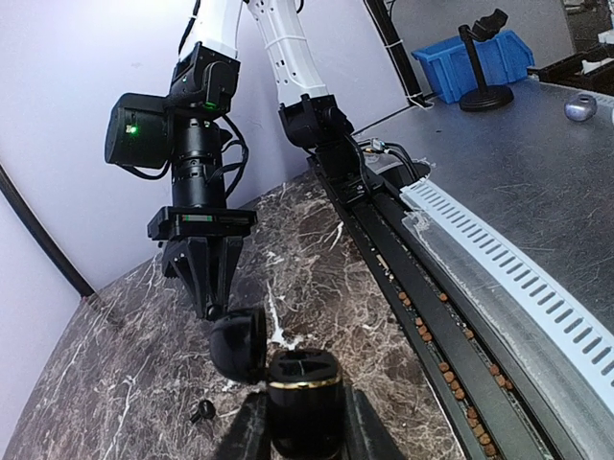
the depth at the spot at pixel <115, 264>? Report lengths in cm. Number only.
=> 80.4
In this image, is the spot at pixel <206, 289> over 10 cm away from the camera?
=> yep
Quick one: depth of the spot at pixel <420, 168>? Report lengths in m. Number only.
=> 0.448
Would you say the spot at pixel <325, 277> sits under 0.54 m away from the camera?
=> yep
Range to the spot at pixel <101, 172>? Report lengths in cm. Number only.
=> 69.0
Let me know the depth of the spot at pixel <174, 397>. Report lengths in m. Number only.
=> 0.309
